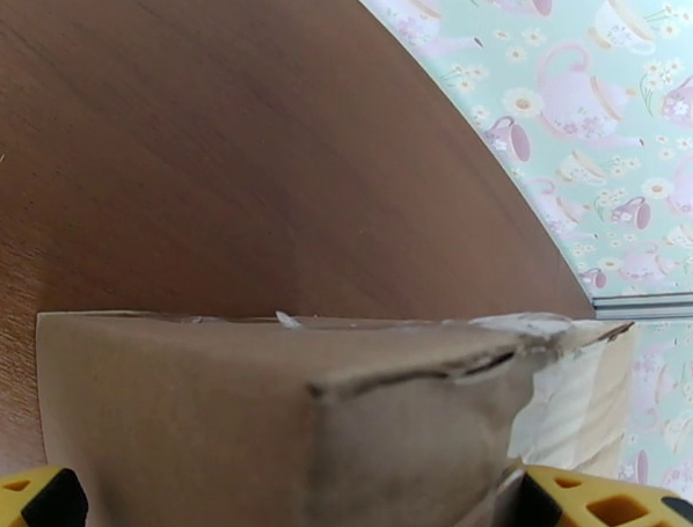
The spot at pixel <39, 175> appears at a camera distance of 16 centimetres.
The spot at pixel <167, 302> appears at a camera distance of 20 centimetres.
The spot at pixel <177, 194> appears at a camera distance of 20 centimetres.
The spot at pixel <679, 177> appears at a camera distance of 41 centimetres.
The spot at pixel <462, 405> appears at a camera distance of 7 centimetres.
The spot at pixel <7, 181> appears at a camera distance of 15 centimetres.
